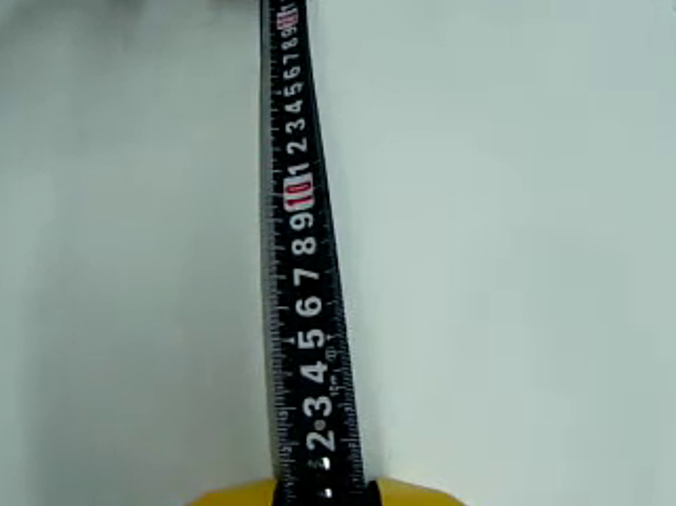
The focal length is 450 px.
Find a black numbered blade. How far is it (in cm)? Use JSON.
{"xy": [318, 456], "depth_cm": 11.5}
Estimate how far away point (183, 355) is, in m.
0.14
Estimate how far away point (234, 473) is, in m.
0.13
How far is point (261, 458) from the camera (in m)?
0.13
